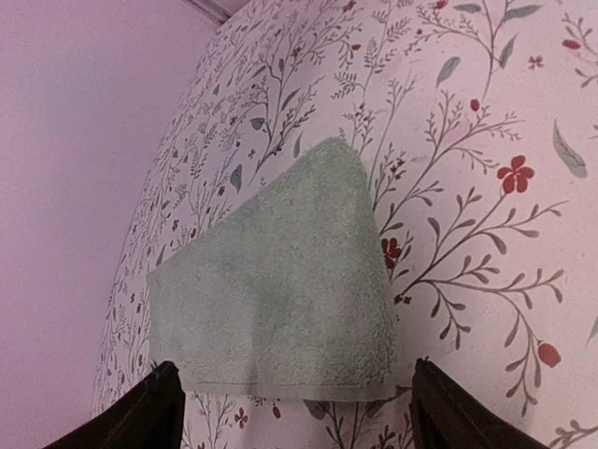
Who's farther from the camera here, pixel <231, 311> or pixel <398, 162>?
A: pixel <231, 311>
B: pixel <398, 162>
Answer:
A
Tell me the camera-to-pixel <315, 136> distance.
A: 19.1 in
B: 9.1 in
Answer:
B
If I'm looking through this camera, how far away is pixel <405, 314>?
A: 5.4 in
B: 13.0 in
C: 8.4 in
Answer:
A
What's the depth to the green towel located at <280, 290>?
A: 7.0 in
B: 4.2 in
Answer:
A
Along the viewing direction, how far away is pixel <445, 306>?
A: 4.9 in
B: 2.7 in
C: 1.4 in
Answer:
A
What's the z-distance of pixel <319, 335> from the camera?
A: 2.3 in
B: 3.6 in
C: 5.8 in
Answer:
C
